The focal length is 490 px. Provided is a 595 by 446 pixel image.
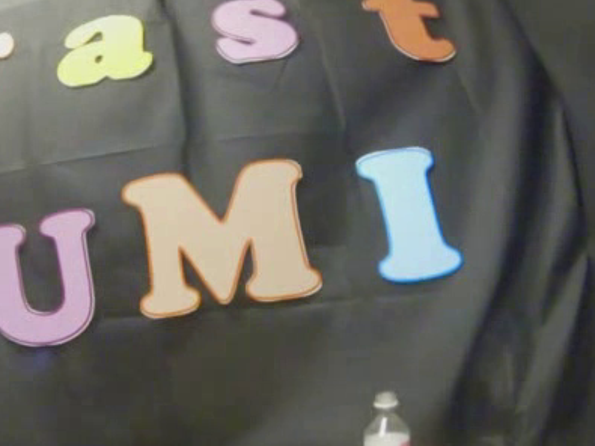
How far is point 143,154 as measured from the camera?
1.013 m

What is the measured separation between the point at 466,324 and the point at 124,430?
0.729m

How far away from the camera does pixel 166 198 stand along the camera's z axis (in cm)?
98.9

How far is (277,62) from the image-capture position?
1.091m

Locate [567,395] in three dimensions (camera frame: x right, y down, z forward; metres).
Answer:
(0.584, 0.346, 0.857)

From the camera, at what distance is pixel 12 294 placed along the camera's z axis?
3.040ft

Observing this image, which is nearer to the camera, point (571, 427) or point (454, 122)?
point (571, 427)

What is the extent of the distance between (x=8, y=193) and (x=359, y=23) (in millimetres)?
950

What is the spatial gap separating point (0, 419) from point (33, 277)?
37.7 cm

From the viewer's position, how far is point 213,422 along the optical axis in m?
0.882

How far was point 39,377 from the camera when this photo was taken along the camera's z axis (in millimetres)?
883

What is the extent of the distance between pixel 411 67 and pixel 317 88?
243 millimetres

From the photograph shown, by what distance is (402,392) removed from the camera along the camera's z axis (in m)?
0.882

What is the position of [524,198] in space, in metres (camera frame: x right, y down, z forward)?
(0.484, -0.088, 0.973)

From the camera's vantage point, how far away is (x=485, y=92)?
1070mm

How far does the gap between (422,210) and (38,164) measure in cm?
82.9

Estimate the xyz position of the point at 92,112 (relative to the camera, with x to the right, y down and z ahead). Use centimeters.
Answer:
(-43.9, -31.0, 103.8)

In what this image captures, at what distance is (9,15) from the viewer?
1.115m

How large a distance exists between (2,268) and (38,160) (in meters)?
0.296

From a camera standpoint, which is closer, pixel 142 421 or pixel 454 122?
pixel 142 421
